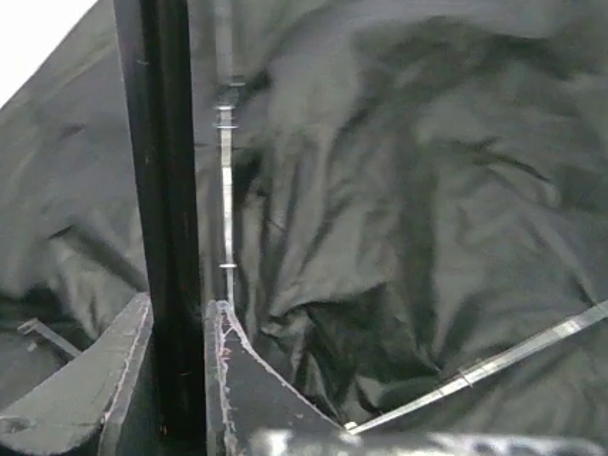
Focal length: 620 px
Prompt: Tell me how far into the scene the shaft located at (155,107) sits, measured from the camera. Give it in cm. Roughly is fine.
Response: 8 cm.

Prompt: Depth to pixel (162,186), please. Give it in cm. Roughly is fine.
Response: 9 cm.

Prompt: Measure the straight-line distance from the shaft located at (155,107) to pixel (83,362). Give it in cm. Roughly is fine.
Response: 4 cm.

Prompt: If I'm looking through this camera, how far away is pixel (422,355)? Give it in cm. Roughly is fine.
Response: 36 cm.

